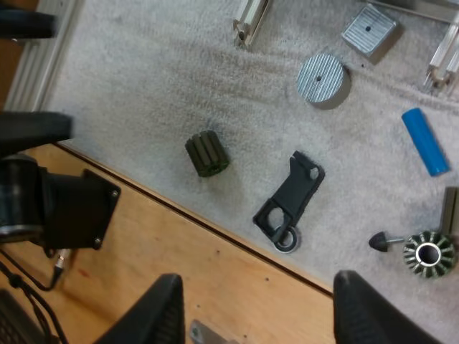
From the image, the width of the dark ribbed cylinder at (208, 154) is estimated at 3.9 centimetres.
